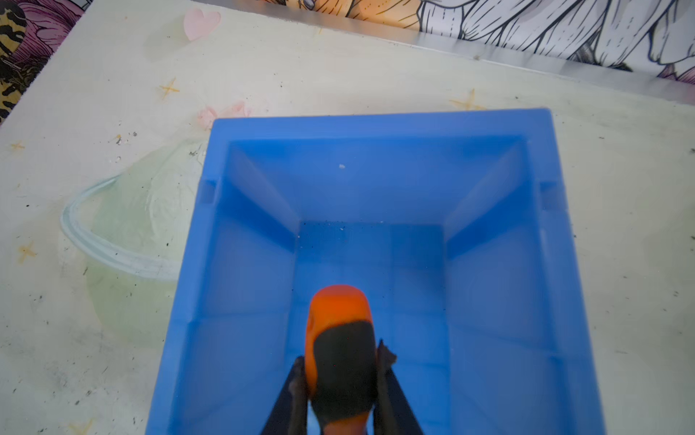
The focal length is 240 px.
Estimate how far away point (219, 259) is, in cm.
11.1
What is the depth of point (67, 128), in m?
0.29
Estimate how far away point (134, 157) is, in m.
0.26
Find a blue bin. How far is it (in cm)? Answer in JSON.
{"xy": [380, 221], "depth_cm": 20.2}
